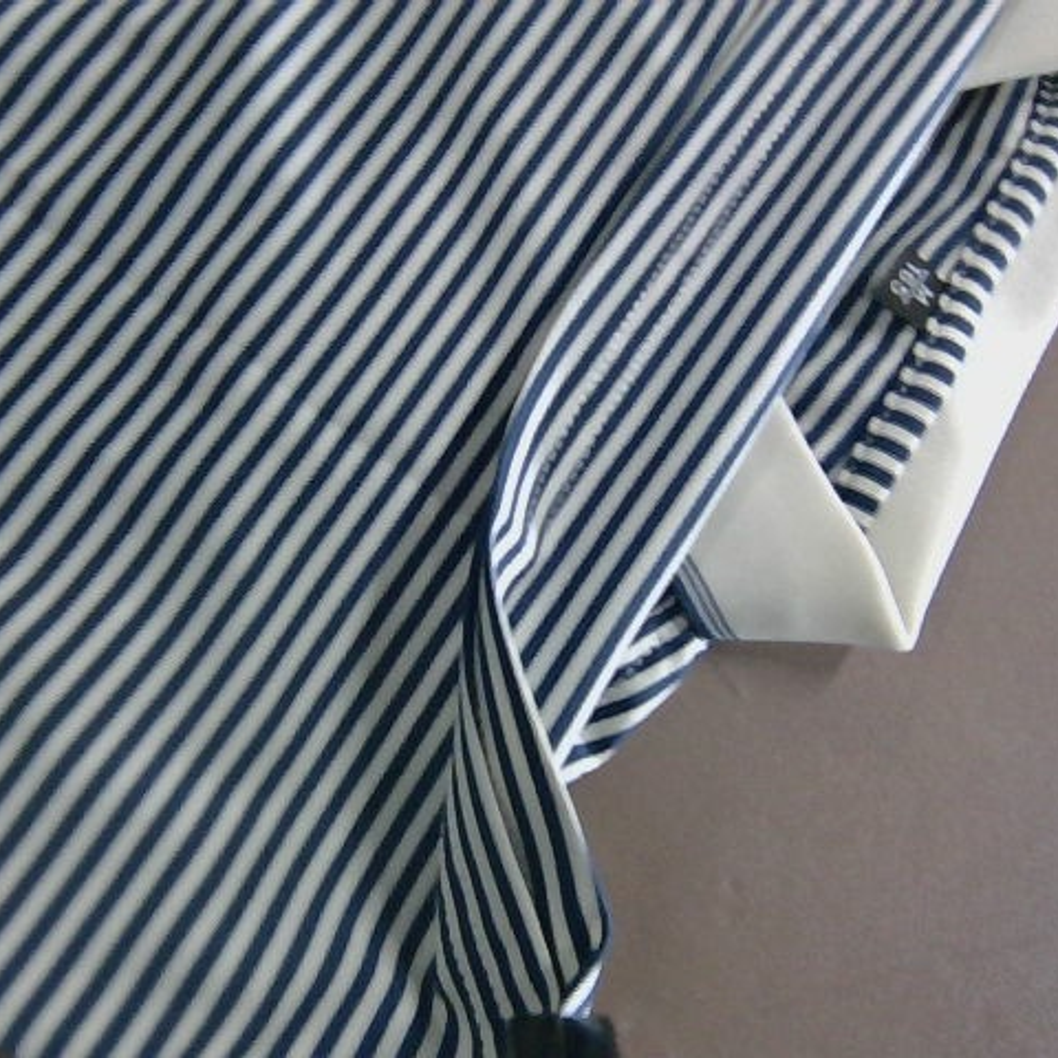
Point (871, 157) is 18 mm above the tabletop.
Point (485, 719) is 29 mm above the tabletop.
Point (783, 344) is 17 mm above the tabletop.
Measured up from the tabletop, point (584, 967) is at 45 mm.
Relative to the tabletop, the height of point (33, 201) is 0 mm.
